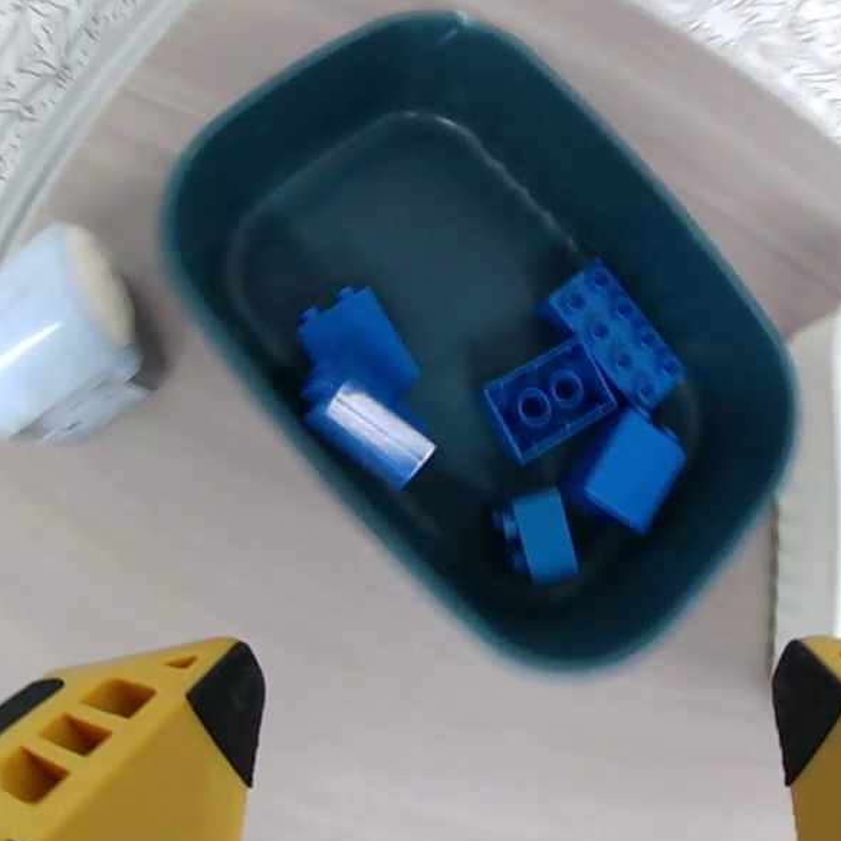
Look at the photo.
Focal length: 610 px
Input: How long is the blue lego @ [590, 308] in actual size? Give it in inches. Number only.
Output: 2.5
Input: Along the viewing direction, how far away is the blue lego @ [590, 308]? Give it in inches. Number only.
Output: 9.9
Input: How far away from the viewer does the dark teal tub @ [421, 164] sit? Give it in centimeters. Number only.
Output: 25.9
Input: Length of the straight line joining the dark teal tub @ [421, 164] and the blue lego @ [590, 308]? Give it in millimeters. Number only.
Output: 100
